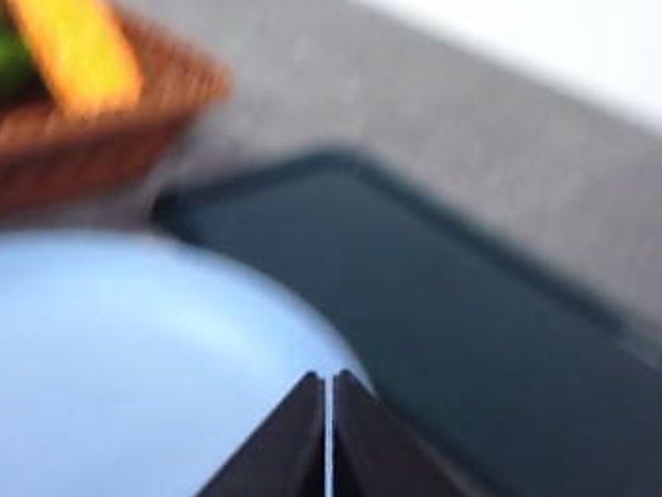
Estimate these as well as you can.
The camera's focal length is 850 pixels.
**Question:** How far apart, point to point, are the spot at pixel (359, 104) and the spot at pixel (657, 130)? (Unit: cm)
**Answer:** 28.4

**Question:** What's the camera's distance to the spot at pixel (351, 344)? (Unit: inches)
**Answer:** 14.7

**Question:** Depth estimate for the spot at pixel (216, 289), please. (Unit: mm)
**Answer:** 362

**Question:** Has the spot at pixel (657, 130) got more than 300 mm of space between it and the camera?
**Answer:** Yes

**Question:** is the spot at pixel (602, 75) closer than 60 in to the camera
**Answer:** Yes

